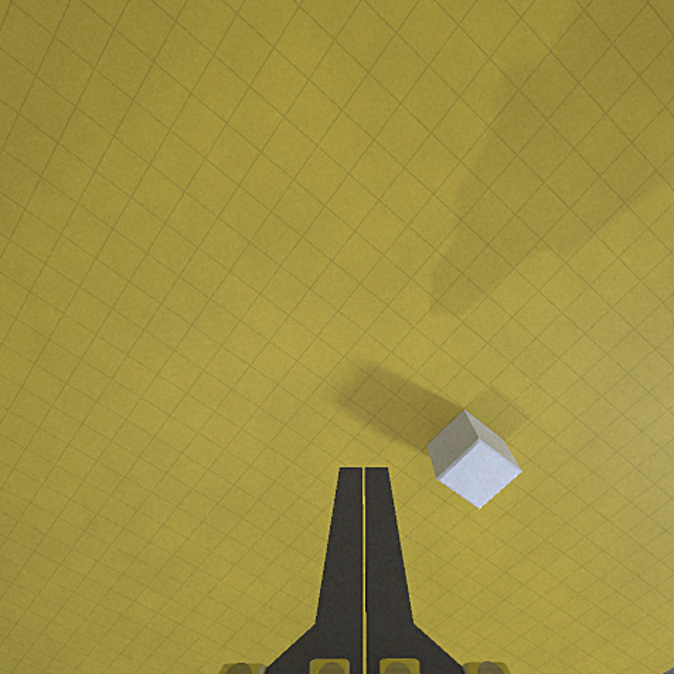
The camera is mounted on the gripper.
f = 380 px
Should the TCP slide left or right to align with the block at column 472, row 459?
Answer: right
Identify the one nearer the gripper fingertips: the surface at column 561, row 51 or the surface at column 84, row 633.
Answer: the surface at column 561, row 51
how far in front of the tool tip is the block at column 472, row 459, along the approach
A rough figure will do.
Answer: 0.06 m
